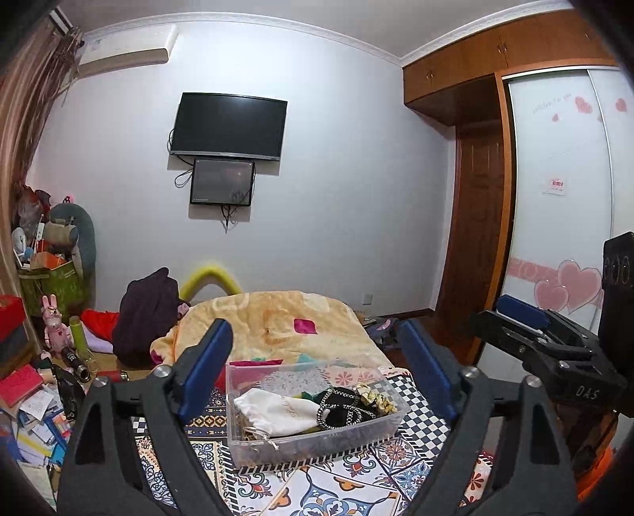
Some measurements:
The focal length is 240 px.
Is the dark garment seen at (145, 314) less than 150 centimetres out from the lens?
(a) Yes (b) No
a
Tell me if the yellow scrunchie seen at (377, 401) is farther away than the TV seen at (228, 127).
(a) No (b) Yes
a
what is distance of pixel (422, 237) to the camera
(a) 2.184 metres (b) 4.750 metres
a
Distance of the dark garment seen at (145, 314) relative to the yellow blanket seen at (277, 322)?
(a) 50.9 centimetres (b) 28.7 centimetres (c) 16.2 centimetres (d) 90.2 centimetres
a
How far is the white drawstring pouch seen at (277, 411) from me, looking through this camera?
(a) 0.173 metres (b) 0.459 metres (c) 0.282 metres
c
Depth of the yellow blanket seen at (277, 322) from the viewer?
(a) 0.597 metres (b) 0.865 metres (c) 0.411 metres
b
